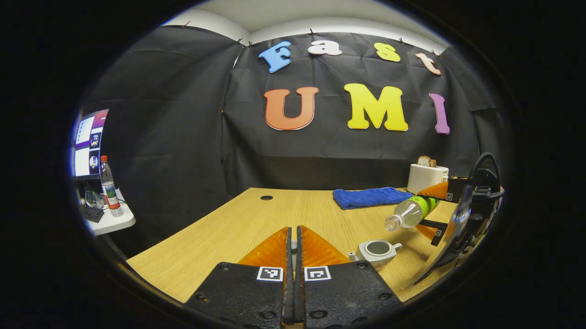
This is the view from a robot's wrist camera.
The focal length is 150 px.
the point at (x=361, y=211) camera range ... 17.3 inches.
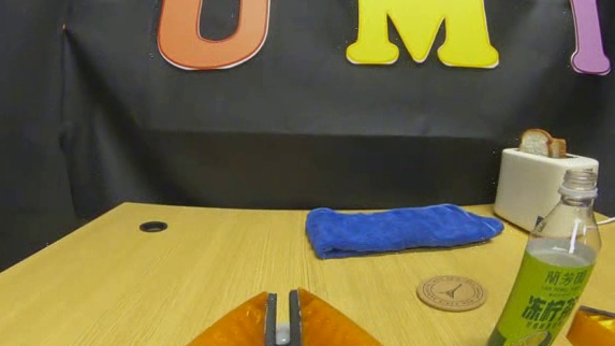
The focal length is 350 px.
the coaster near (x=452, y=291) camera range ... 14.8 inches.
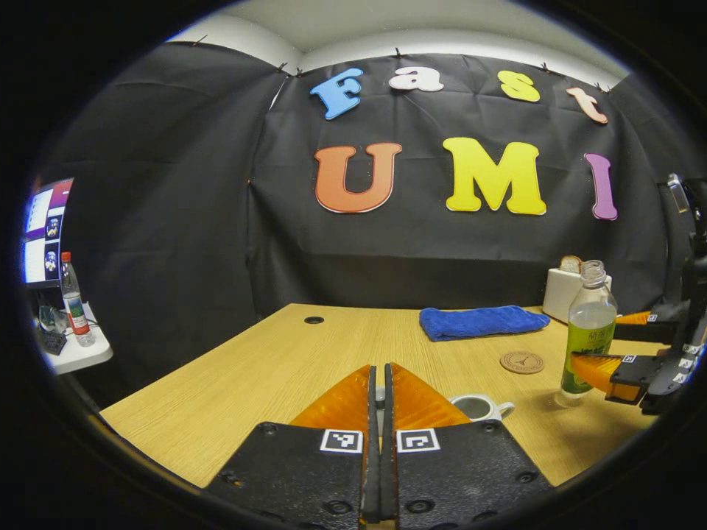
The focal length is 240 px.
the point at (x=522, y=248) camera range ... 23.0 inches.
